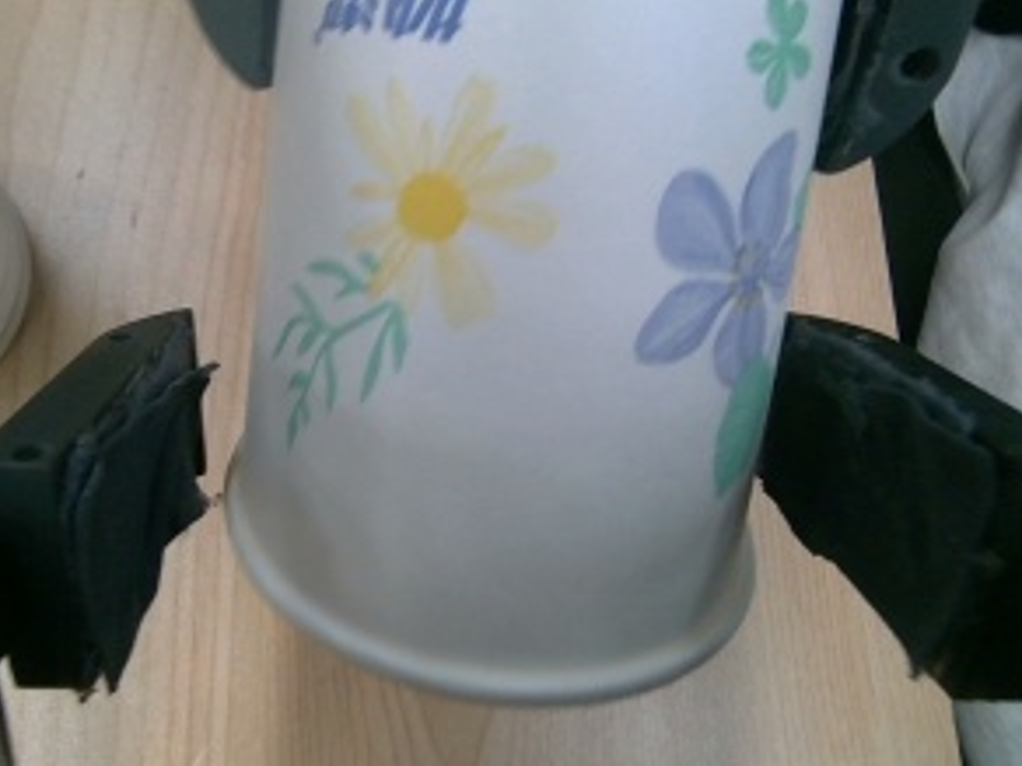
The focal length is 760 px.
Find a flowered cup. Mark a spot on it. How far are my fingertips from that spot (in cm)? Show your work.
Where the fingertips would meet: at (474, 390), depth ≈ 11.2 cm
Flowered cup: at (551, 82), depth ≈ 5.6 cm
Forward = object depth − fingertip depth = 5.6 − 11.2 = -5.6 cm
Right of the fingertips ≈ 0.0 cm
Down from the fingertips ≈ -2.6 cm
Total distance = √(forward² + right² + down²) = √((-5.6)² + 0.0² + (-2.6)²) = 6.2 cm
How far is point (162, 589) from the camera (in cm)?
16.8
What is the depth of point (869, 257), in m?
0.219
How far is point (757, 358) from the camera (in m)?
0.070
